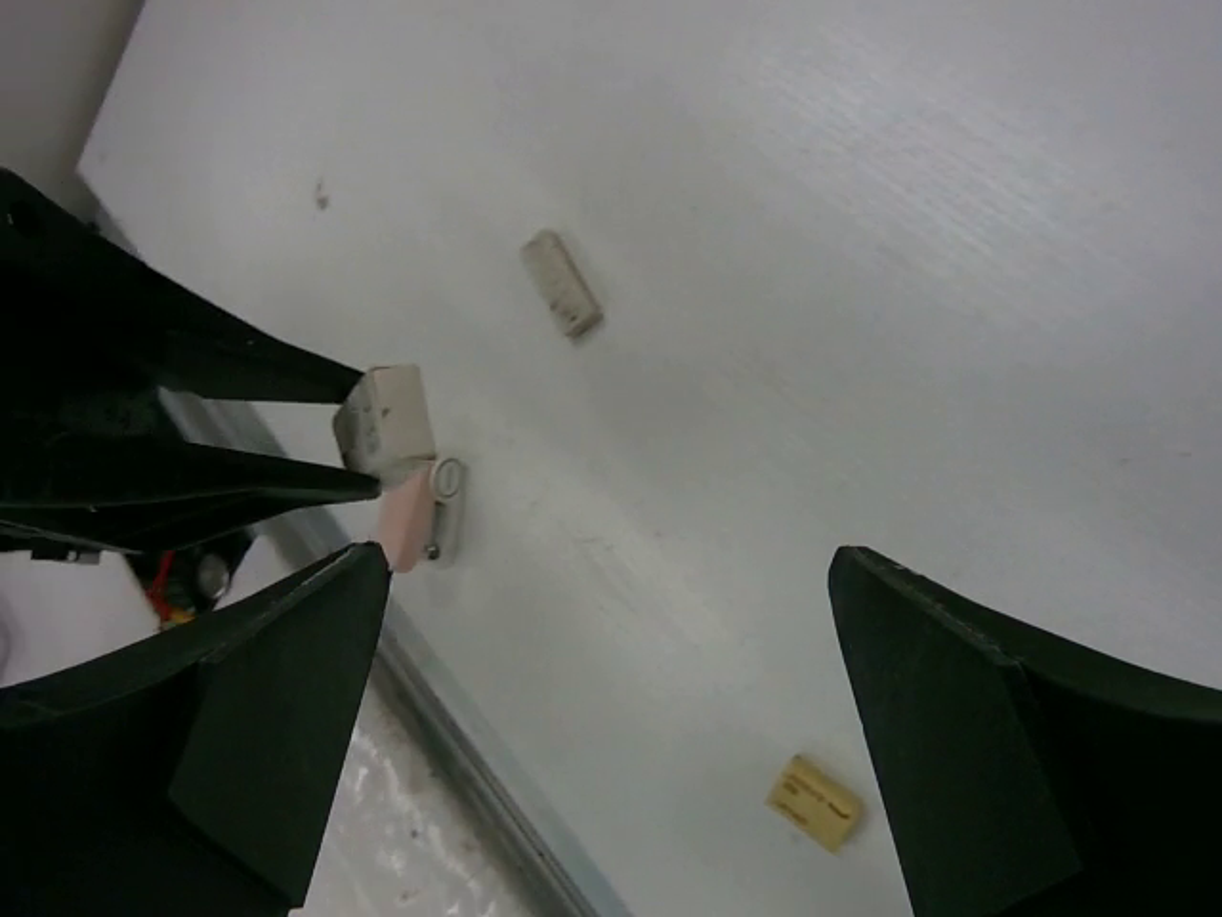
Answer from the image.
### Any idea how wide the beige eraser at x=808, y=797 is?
The beige eraser at x=808, y=797 has a width of 23 mm.

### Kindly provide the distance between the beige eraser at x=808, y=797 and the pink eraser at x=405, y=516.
Measured point to point, the beige eraser at x=808, y=797 and the pink eraser at x=405, y=516 are 225 mm apart.

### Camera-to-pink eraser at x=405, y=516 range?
Along the camera's viewing axis, the pink eraser at x=405, y=516 is 378 mm out.

